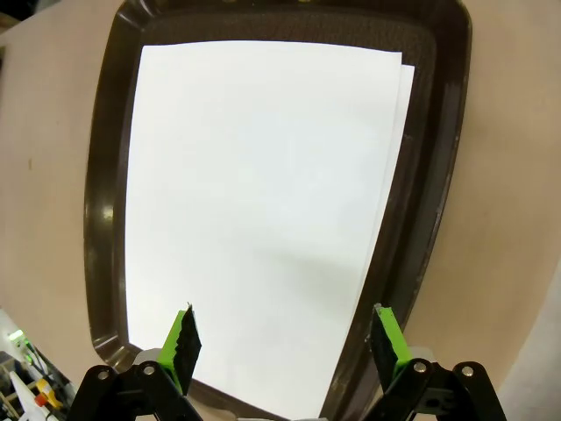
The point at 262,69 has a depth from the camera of 8.0 inches.
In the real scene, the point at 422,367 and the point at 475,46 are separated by 7.0 inches, point to point.
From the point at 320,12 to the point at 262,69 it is 2.2 inches.
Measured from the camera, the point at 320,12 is 7.0 inches away.
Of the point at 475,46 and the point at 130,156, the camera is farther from the point at 130,156.
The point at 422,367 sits 3.6 inches from the camera.
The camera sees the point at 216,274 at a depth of 9.6 inches.
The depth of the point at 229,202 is 9.0 inches.
